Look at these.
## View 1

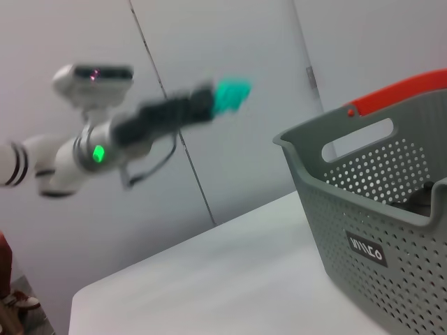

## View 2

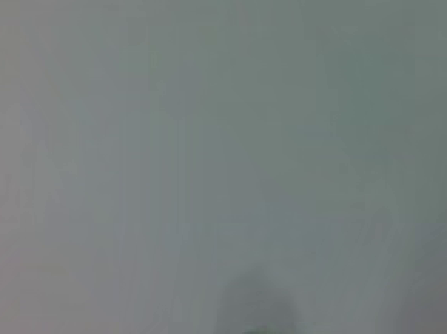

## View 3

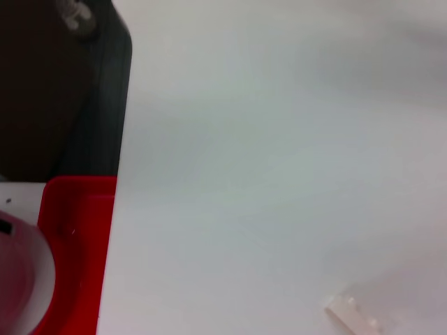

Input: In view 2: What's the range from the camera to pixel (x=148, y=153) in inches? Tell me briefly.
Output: Maybe 8.4 inches.
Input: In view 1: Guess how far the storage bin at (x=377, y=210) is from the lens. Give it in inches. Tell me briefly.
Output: It's about 12.9 inches away.
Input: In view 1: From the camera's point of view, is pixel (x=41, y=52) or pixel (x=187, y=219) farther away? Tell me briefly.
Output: Farther: pixel (x=187, y=219)
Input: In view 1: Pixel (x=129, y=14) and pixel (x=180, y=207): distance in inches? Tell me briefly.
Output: Looks like 15.6 inches.
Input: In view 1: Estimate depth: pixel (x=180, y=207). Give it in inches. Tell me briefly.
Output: Roughly 35.6 inches.
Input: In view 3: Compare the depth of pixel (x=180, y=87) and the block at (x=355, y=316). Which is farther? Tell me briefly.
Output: I'd go with pixel (x=180, y=87).
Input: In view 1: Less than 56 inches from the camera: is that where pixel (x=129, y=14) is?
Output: Yes
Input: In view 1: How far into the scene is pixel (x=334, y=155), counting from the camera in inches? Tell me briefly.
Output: The depth is 36.7 inches.
